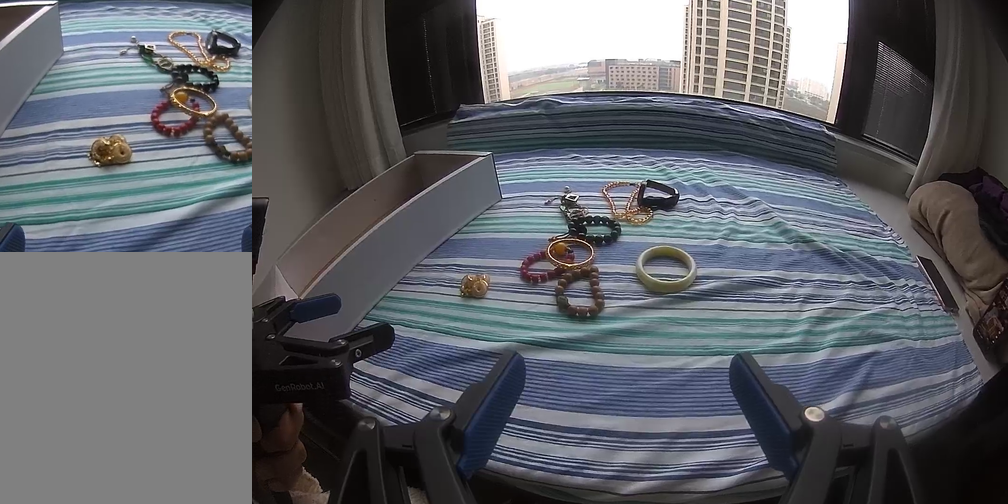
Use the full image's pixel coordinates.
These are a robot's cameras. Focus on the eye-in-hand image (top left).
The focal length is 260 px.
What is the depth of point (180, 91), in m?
0.37
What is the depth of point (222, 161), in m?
0.29
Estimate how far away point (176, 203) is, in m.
0.26
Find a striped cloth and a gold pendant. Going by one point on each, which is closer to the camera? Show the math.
Striped cloth: pixel (134, 209), depth ≈ 25.1 cm
Gold pendant: pixel (110, 149), depth ≈ 28.5 cm
Compare the depths: 25.1 < 28.5
Answer: striped cloth
